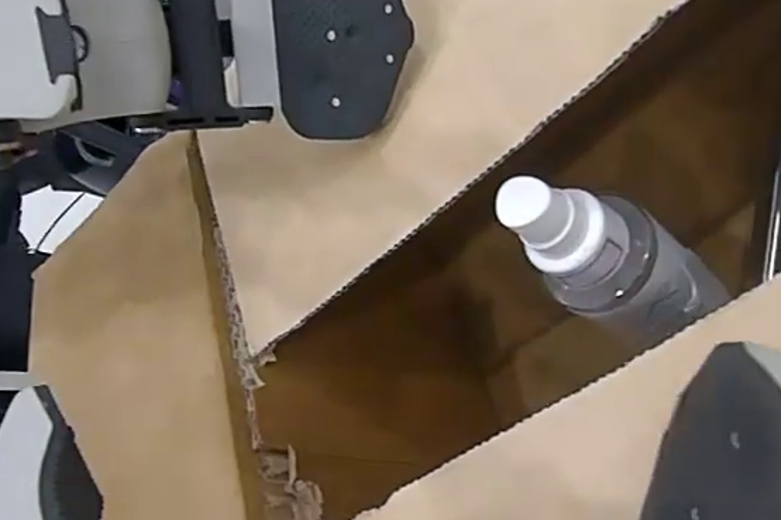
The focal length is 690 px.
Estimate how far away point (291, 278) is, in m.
0.23
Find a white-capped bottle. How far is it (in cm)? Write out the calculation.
Location: (591, 261)
Opposite edges: (560, 305), (644, 210)
Apparent size = sqrt((644 - 560)**2 + (305 - 210)**2) = 127 px
Physical size ~ 4.0 cm
Distance from the camera = focal length * physical size / apparent size = 690 * 4.0 / 127 = 21.7 cm
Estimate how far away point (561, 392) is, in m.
0.32
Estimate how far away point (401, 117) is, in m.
0.21
